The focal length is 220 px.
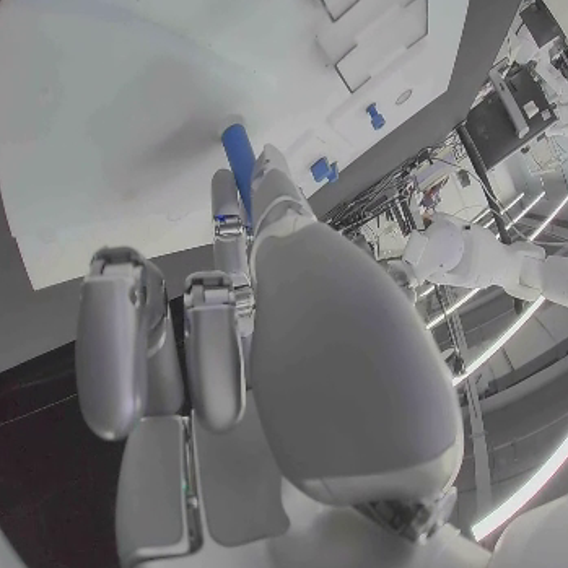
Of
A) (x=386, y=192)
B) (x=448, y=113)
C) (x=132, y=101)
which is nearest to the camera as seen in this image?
(x=132, y=101)

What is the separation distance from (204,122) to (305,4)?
0.265 ft

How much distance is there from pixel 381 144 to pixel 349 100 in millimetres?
193

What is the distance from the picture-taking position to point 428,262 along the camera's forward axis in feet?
1.078

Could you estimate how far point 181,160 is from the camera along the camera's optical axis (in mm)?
136

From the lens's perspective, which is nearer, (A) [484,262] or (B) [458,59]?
(B) [458,59]

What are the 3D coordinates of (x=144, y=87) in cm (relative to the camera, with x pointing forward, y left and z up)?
(7.5, 6.9, 7.1)

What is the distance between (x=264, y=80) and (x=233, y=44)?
1.29 inches

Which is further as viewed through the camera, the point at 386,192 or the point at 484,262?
the point at 386,192

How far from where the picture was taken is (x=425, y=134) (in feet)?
1.231

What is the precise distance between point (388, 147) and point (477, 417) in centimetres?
307.4

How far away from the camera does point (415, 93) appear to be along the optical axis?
186 millimetres

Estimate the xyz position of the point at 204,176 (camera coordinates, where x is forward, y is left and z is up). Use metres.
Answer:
(0.168, 0.068, 0.070)

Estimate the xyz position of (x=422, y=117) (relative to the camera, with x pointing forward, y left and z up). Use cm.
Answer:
(27.6, -23.1, 22.0)

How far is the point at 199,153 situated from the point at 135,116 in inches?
2.24

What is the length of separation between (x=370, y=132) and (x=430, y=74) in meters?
0.098

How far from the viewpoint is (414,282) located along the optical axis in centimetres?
34.9

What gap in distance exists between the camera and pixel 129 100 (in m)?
0.076

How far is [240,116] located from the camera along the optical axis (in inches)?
5.03

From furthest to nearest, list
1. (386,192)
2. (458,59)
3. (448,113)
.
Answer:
(386,192) → (448,113) → (458,59)

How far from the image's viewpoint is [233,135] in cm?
13.0

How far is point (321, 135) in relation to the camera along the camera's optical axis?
195mm

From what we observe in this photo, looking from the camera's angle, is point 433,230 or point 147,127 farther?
point 433,230
